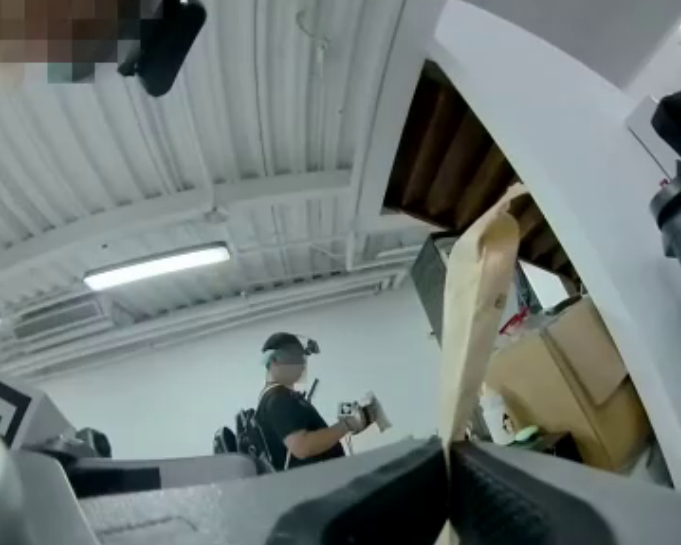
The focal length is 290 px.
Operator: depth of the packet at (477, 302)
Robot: 0.09m from the camera.
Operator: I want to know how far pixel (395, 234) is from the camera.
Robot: That's 2.98m.
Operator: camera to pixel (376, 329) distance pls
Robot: Looks like 3.32m.
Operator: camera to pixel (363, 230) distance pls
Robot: 2.67m, roughly.
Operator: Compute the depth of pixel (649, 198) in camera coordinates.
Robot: Depth: 0.81m.
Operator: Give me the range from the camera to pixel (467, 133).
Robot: Somewhere near 1.80m.
